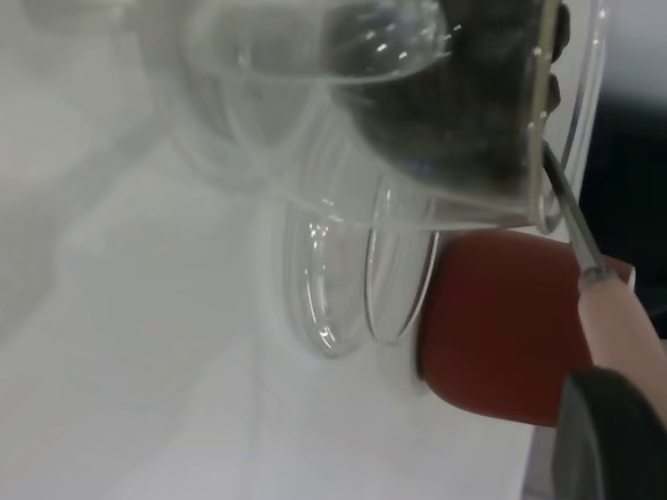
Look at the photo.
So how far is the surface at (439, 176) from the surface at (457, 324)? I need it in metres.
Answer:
0.216 metres.
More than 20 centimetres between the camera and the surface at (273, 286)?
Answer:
Yep.
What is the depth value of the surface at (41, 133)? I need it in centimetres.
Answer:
15.9 centimetres.
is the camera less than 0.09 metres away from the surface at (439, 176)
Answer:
Nope.
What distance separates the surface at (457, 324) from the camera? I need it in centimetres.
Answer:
38.5 centimetres.
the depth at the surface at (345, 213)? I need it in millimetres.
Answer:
300 millimetres.
